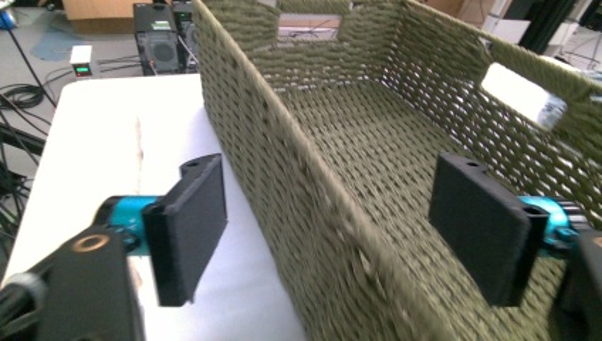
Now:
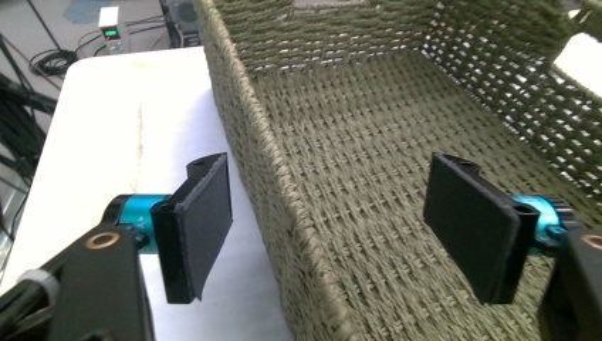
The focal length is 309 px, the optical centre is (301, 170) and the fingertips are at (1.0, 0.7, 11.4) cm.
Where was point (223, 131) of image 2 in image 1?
[218, 141]
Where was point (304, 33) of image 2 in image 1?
[285, 62]
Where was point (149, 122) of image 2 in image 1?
[148, 132]
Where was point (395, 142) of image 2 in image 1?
[365, 149]
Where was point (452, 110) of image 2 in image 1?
[409, 125]
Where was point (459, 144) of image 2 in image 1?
[416, 151]
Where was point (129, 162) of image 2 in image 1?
[131, 167]
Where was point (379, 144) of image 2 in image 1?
[352, 150]
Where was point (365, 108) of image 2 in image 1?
[338, 123]
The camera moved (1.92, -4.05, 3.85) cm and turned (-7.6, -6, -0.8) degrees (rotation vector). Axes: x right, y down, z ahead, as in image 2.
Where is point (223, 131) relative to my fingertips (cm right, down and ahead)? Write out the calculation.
In image 1: (218, 141)
Lens distortion: small
Without the rotation = (218, 141) rotated by (7.6, 6, 0.8) degrees = (251, 99)
Disparity in y = 99 - 131 = -32 px
Pixels from centre = 99 - 170 = -71 px
Depth = (focal length × move down - pixels from centre × move ahead) / disparity = (309 × (-4.05) - (-71) × 3.85) / (-32) = (-1251.45 - (-273.35)) / (-32) = -978.1 / (-32) = 30.6 cm
Right of the camera = (x - centre x) × depth / focal length = (223 - 301) × 30.6 / 309 = -7.7 cm
Down from the camera = (y - centre y) × depth / focal length = (131 - 170) × 30.6 / 309 = -3.9 cm
Offset = (right, down, depth) - fingertips = (-7.7, -3.9, 30.6) - (1.0, 0.7, 11.4) = (-8.7, -4.6, 19.2) cm
Between the fingers? no
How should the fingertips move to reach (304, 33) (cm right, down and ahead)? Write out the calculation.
In image 1: (285, 62)
Lens distortion: small
Without the rotation = (285, 62) rotated by (7.6, 6, 0.8) degrees = (319, 13)
Disparity in y = 13 - 33 = -20 px
Pixels from centre = 13 - 170 = -157 px
Depth = (focal length × move down - pixels from centre × move ahead) / disparity = (309 × (-4.05) - (-157) × 3.85) / (-20) = (-1251.45 - (-604.45)) / (-20) = -647 / (-20) = 32.4 cm
Right of the camera = (x - centre x) × depth / focal length = (304 - 301) × 32.4 / 309 = 0.3 cm
Down from the camera = (y - centre y) × depth / focal length = (33 - 170) × 32.4 / 309 = -14.4 cm
Offset = (right, down, depth) - fingertips = (0.3, -14.4, 32.4) - (1.0, 0.7, 11.4) = (-0.7, -15.1, 21.0) cm
Between the fingers? no
